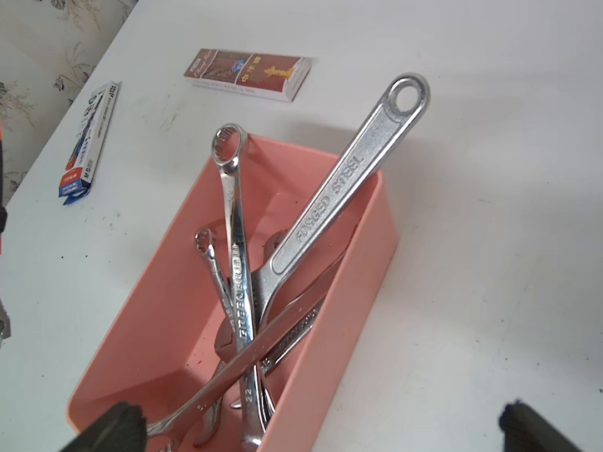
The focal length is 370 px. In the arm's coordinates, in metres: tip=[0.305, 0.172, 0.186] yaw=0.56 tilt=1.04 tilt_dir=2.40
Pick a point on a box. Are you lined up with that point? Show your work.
Box: at (262, 75)
Spot straight below the gripper: (428, 433)
Offset right in the picture ≈ -0.140 m
Offset up in the picture ≈ 0.351 m
Picture right, in the arm's axes = (cos(yaw), sin(yaw)) = (cos(0.56), sin(0.56)) = (0.847, 0.531)
Picture up, in the arm's axes = (-sin(yaw), cos(yaw)) = (-0.531, 0.847)
Move = offset right · picture right + offset up · picture up = -0.140 · (0.847, 0.531) + 0.351 · (-0.531, 0.847) = (-0.305, 0.223) m
Goal = tip + move = (0.305, 0.172) + (-0.305, 0.223) = (0.000, 0.395) m
Distance to move = √((-0.305)² + 0.223²) = 0.378 m
Lined up (within 0.02 m)? 0.378 ≥ 0.02, so no
